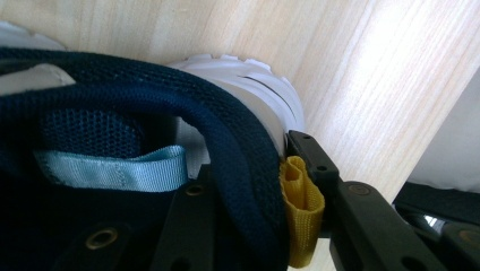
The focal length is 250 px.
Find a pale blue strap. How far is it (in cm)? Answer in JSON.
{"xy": [152, 172], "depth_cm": 9.0}
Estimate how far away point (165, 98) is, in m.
0.075
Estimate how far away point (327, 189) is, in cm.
7.8
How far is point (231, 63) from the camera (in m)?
0.126
